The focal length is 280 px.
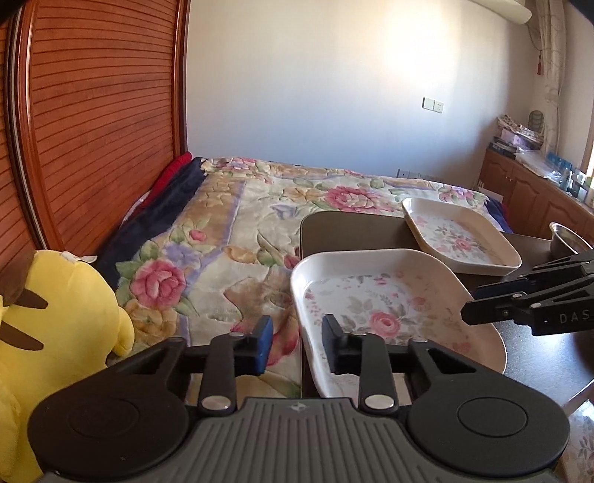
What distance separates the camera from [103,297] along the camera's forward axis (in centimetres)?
33.3

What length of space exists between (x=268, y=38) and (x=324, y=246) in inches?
72.69

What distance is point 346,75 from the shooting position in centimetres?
155.8

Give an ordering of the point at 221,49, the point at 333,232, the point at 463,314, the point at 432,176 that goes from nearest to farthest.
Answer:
1. the point at 463,314
2. the point at 333,232
3. the point at 221,49
4. the point at 432,176

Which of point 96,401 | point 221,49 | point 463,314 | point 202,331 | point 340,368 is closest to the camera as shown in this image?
point 96,401

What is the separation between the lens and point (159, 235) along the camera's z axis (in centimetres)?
59.0

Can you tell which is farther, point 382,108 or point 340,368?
point 382,108

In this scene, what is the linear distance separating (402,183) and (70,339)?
52.34 inches

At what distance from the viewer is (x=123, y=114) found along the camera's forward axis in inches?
21.71

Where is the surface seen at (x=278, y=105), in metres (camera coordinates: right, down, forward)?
(-0.138, -1.046, 1.691)

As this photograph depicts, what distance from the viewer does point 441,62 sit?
142.1 centimetres

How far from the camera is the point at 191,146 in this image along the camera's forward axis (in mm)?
1847

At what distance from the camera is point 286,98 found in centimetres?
166.2

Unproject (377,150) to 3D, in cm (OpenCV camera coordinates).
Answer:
(57.5, -79.1, 186.2)

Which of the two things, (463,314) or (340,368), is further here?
(463,314)

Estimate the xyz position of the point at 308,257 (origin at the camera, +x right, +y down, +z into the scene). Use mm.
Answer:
(7, -1, 212)

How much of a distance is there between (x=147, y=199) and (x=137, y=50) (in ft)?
1.500

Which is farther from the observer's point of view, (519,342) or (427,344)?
(519,342)

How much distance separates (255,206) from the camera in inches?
33.39

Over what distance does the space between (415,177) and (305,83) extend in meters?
1.090

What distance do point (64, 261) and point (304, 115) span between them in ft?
5.853

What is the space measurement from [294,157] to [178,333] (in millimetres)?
1708

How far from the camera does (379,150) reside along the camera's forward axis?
186.2 cm
